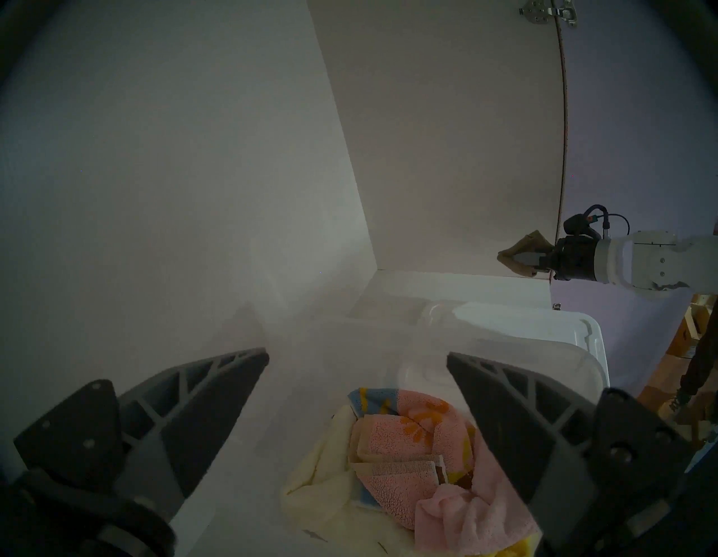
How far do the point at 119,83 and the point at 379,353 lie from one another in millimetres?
527

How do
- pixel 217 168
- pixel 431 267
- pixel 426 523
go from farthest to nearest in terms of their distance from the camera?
1. pixel 431 267
2. pixel 217 168
3. pixel 426 523

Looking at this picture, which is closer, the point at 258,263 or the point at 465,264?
the point at 258,263

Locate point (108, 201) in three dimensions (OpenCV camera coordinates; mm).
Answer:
(-297, -90, 276)

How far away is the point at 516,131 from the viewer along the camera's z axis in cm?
53.7

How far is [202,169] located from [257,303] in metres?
0.24

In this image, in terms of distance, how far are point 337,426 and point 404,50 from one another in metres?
0.76

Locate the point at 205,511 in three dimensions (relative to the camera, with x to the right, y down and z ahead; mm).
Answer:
(-267, 410, 390)

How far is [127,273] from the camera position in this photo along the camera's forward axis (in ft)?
1.00

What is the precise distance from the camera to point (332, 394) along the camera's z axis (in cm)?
51.9

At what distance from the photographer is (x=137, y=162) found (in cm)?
30.1

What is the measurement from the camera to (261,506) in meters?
0.40

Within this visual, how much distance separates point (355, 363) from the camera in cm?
47.2

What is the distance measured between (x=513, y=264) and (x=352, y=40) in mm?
616

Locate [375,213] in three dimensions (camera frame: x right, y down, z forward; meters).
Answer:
(0.054, -0.195, 0.823)

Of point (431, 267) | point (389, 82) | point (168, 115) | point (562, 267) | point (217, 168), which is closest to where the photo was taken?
point (168, 115)

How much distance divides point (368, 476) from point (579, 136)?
29.00 inches

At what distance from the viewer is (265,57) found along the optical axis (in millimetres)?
457

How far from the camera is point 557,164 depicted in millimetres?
538

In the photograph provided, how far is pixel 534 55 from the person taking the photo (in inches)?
16.98

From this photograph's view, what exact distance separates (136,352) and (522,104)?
799 mm

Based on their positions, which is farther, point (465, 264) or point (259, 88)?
point (465, 264)

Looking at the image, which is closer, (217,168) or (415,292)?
(217,168)
